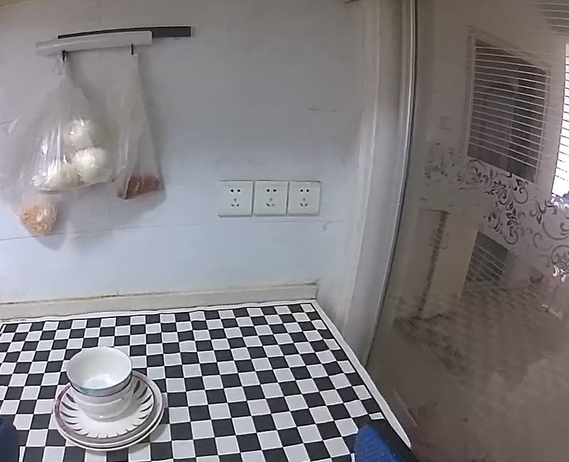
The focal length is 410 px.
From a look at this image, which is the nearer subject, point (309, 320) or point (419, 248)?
point (419, 248)

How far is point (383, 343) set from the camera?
36.63 inches

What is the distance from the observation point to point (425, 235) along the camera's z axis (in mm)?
785

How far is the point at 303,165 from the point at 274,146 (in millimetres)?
83

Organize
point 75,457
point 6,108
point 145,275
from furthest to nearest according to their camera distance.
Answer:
point 145,275
point 6,108
point 75,457

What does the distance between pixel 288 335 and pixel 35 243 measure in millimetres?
617

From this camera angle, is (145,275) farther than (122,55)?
Yes

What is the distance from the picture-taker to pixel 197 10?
74.6 cm

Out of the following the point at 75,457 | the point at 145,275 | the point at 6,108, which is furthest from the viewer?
the point at 145,275

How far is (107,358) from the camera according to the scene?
1.943ft

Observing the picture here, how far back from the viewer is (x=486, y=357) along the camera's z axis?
1.961ft

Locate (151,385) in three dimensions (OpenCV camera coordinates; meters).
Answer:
(-0.227, 0.269, 0.641)

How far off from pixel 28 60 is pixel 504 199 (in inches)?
35.48

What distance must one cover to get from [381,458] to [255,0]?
2.887 ft

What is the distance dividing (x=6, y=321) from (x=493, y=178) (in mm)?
1071

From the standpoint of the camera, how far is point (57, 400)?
559 millimetres

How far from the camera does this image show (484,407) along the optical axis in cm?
58.2

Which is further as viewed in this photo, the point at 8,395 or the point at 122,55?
the point at 122,55

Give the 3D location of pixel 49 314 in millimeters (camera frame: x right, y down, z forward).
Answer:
(-565, 193, 850)

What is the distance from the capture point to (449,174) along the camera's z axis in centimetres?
70.2

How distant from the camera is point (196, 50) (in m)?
0.77

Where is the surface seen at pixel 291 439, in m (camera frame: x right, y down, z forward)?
(0.024, 0.338, 0.609)

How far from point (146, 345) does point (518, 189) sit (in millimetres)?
762
